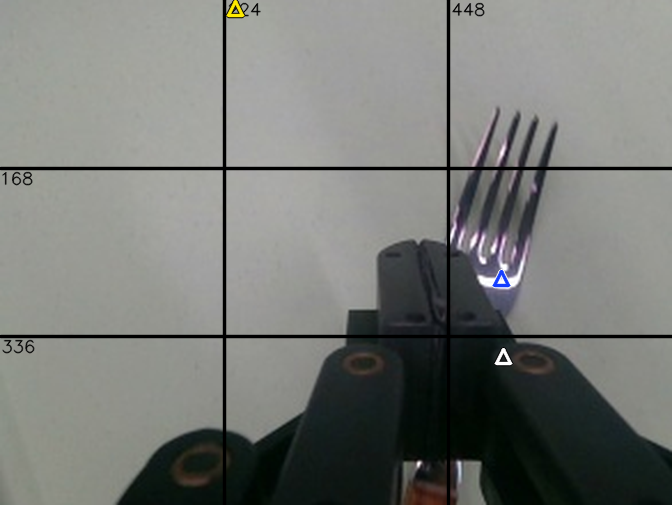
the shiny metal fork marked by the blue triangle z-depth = 148 millimeters
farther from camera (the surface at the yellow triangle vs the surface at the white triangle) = the surface at the yellow triangle
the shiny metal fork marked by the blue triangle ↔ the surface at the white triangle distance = 83 millimeters
